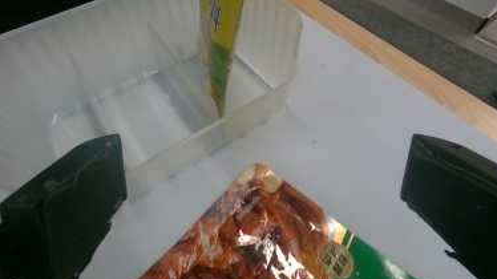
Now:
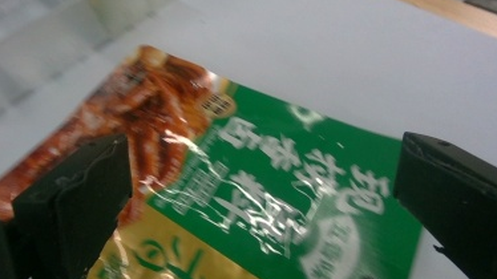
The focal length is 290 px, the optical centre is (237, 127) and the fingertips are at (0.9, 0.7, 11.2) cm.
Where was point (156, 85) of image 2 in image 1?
[273, 219]
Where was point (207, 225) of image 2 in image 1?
out of view
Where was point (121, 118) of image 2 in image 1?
[239, 253]
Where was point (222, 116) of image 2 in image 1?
[342, 277]
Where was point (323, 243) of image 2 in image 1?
out of view
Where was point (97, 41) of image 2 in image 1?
[213, 148]
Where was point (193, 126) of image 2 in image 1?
out of view
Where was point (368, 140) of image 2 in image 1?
out of view
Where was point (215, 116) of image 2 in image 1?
[336, 276]
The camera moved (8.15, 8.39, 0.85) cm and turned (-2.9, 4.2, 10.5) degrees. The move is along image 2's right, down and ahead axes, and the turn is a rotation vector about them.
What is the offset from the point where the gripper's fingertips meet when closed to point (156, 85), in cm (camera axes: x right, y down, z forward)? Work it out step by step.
Same point in image 1: (273, 219)
Lens distortion: small
With the camera's turn undone = (273, 219) rotated by (2.9, -4.2, -10.5) degrees = (266, 197)
Disparity in y = 197 − 85 = 112 px
Pixels from centre = 197 − 127 = 70 px
Depth = (focal length × move down − pixels from centre × move ahead) ÷ disparity = (290 × 8.39 − 70 × 0.85) ÷ 112 = (2433.1 − 59.5) ÷ 112 = 2373.6 ÷ 112 = 21.2 cm
Right of the camera = (x − centre x) × depth ÷ focal length = (156 − 237) × 21.2 ÷ 290 = -5.9 cm
Down from the camera = (y − centre y) × depth ÷ focal length = (85 − 127) × 21.2 ÷ 290 = -3.1 cm
From the fingertips = (right, down, depth) − fingertips = (-5.9, -3.1, 21.2) − (0.9, 0.7, 11.2) = (-6.8, -3.8, 10.0) cm
Between the fingers? no
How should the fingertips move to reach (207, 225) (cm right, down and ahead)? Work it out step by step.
Same point in image 1: out of view, so can't triangulate
Depth by eye ≈ 15.4 cm
Right of the camera = (x − centre x) × depth ÷ focal length = (207 − 237) × 15.4 ÷ 290 = -1.6 cm
Down from the camera = (y − centre y) × depth ÷ focal length = (225 − 127) × 15.4 ÷ 290 = 5.2 cm
From the fingertips = (right, down, depth) − fingertips = (-1.6, 5.2, 15.4) − (0.9, 0.7, 11.2) = (-2.5, 4.5, 4.2) cm
Between the fingers? no
